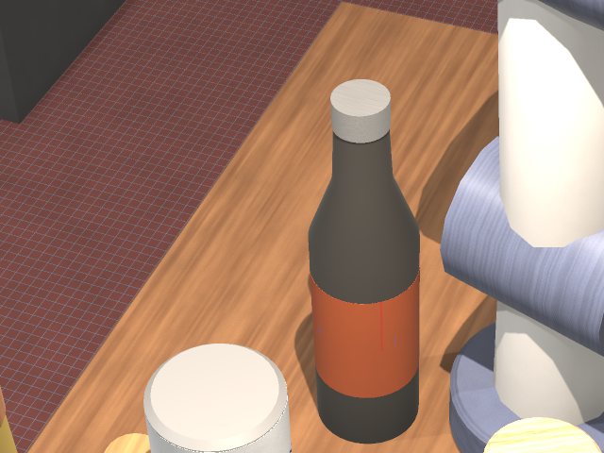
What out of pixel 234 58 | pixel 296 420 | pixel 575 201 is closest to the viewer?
pixel 575 201

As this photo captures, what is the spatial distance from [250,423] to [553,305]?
0.163m

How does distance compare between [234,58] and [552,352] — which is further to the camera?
[234,58]

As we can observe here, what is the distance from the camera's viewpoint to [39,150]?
262.9 cm

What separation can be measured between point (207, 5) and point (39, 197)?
0.546 metres

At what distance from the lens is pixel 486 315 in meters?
1.040

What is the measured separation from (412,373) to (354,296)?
0.276ft

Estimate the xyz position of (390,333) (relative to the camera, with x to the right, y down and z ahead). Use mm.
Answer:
(48, 58, 909)

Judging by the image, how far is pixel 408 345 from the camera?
3.042 ft

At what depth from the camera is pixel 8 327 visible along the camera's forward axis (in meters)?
2.344

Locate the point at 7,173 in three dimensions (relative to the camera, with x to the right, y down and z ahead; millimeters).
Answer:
(-458, -83, 2592)

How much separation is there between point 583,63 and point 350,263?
18.7cm

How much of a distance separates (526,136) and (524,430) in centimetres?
13.9

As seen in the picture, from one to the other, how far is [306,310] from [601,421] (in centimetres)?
21.2

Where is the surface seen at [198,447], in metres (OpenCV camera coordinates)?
(-0.051, 0.110, 0.832)

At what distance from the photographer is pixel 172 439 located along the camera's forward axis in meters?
0.836

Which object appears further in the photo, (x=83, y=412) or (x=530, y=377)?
(x=83, y=412)

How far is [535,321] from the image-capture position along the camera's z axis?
0.876 meters

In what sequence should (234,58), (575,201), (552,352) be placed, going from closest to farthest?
(575,201) < (552,352) < (234,58)

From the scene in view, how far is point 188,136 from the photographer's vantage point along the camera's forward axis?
263.9 cm

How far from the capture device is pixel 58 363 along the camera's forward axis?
228.9 cm

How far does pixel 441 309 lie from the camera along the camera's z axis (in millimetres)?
1046

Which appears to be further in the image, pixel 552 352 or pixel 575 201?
pixel 552 352
